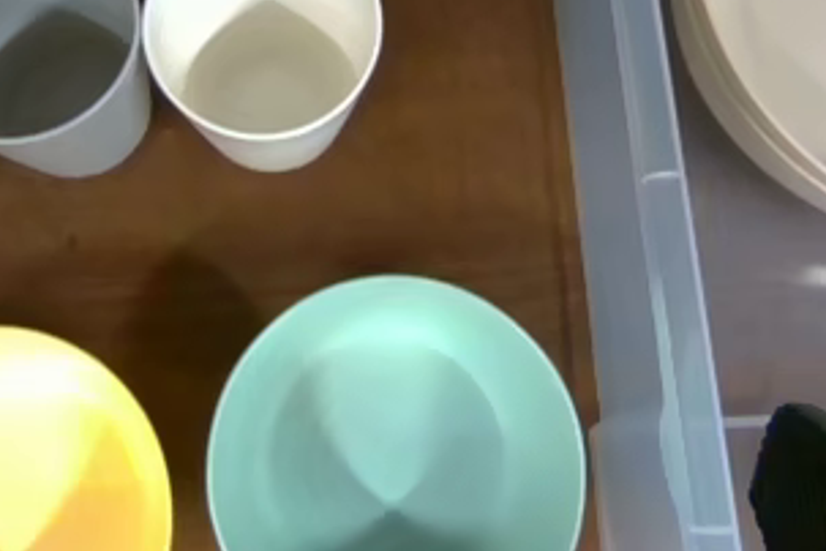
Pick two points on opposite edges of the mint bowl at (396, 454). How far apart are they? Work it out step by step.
Actual span ≈ 12.3 cm
Edge pixels: (208, 454), (582, 454)
Span in the image = 582 - 208 = 374 px
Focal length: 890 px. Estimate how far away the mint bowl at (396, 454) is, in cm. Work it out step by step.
Depth = focal length × actual span / span in the image = 890 × 12.3 / 374 = 29.3 cm
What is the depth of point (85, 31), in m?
0.349
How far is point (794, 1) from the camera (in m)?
0.366
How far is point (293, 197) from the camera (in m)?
0.352
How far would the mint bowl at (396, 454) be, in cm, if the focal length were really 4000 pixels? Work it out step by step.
Depth = focal length × actual span / span in the image = 4000 × 12.3 / 374 = 131.6 cm
